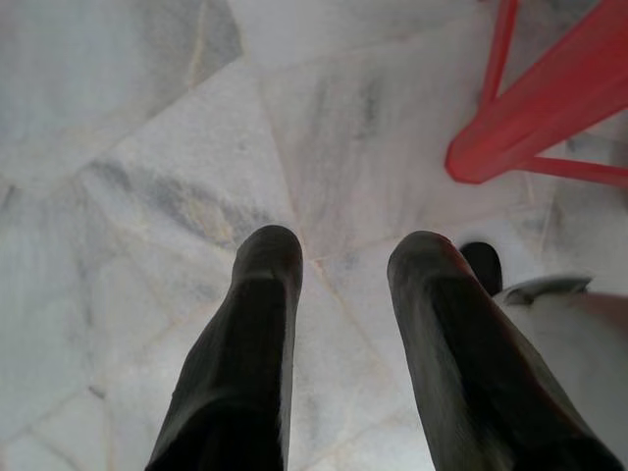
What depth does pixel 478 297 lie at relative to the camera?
7.2 centimetres

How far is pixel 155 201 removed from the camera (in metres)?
0.678

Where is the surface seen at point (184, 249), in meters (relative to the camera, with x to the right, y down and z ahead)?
(-0.220, 0.026, 0.670)

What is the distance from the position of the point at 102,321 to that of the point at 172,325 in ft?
0.415

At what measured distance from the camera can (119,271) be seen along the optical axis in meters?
0.682

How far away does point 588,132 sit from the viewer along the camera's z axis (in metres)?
0.615

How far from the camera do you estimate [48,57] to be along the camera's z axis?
72.2 centimetres

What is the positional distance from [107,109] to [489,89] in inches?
24.36

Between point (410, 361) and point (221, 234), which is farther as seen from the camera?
point (221, 234)

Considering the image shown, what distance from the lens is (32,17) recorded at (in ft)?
2.439

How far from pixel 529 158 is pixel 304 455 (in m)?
0.558

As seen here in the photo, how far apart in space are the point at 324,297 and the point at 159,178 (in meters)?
0.346

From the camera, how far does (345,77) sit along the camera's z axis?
25.63 inches

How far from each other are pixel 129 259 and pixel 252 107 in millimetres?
335

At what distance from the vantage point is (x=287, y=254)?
0.093 m

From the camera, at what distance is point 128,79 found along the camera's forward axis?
691 mm

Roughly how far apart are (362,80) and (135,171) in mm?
414

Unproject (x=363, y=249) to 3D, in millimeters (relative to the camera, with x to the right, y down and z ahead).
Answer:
(78, 25, 640)

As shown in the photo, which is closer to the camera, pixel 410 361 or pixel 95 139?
pixel 410 361

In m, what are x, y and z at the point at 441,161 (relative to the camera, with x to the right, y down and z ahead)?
(0.201, -0.116, 0.631)
